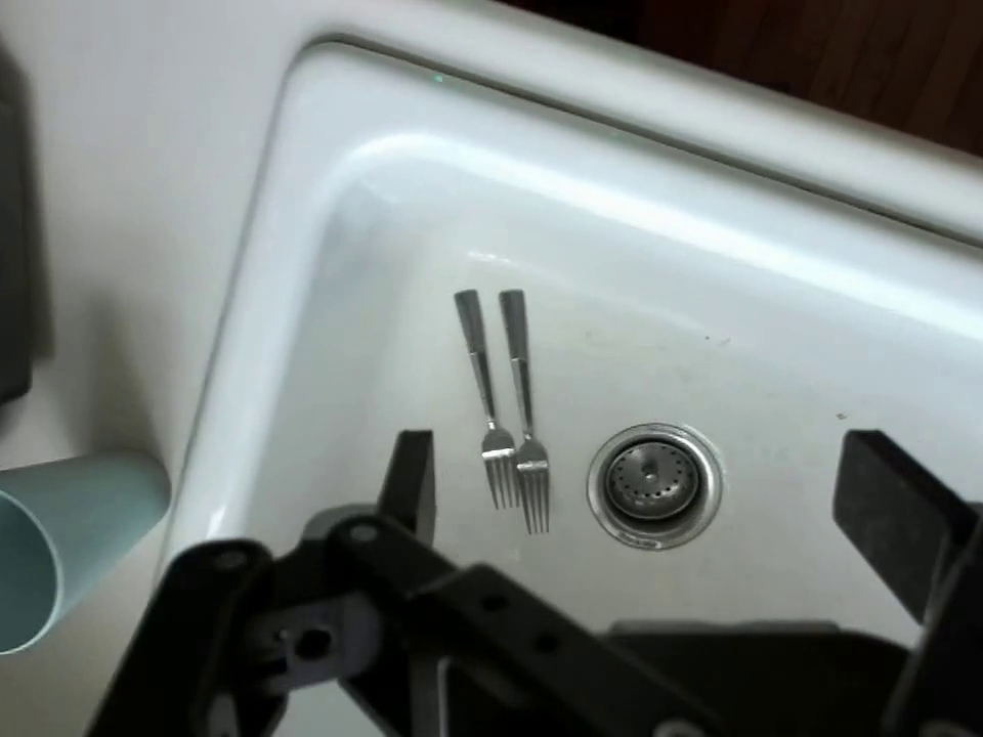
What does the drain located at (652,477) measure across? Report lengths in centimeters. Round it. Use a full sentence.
The physical width of the drain located at (652,477) comes out to 11 centimeters.
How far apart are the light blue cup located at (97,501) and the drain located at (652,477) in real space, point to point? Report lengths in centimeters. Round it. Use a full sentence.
Going straight from the light blue cup located at (97,501) to the drain located at (652,477) covers 43 centimeters.
